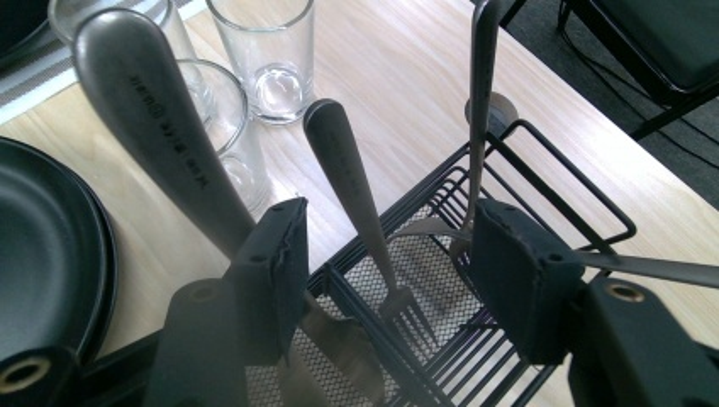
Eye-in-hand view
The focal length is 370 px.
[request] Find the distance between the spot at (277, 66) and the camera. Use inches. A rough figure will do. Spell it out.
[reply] Nine inches.
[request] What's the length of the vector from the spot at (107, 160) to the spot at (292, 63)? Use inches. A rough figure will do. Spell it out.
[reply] Seven inches.
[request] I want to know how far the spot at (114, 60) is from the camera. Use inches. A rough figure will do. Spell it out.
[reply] Three inches.
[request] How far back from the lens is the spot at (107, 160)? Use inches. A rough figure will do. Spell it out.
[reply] Eleven inches.
